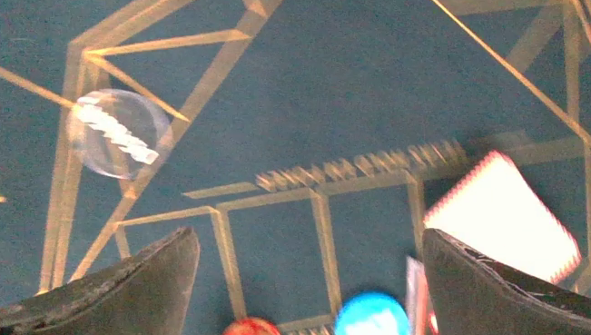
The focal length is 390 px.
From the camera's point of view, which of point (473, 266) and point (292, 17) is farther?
point (292, 17)

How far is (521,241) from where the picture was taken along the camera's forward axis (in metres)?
0.242

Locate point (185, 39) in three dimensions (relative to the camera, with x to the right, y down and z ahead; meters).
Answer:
(-0.062, -0.073, 0.228)

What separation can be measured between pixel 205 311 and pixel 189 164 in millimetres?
96

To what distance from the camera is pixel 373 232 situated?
251 millimetres

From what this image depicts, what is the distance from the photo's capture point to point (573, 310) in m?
0.067

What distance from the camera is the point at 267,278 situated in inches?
9.85

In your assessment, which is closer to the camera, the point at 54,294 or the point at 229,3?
the point at 54,294

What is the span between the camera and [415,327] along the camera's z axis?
0.254 m

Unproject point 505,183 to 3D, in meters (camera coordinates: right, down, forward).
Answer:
(0.130, 0.010, 0.236)

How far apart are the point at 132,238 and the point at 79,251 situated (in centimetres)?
3.2

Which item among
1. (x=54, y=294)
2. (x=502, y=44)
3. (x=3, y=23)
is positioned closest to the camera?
(x=54, y=294)

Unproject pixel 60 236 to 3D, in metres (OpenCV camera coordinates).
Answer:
(-0.141, 0.042, 0.237)

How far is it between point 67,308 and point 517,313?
0.090 metres

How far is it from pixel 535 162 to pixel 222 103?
207 mm

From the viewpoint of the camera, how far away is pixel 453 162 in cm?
24.9

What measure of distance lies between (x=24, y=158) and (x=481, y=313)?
248mm

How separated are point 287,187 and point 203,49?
9.4 centimetres

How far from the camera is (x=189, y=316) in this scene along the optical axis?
25.0 centimetres

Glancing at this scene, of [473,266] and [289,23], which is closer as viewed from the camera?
[473,266]

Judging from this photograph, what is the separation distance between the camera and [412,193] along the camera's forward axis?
0.250 m

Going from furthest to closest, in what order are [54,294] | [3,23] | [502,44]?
[502,44] > [3,23] > [54,294]

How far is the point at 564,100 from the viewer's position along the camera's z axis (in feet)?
0.818
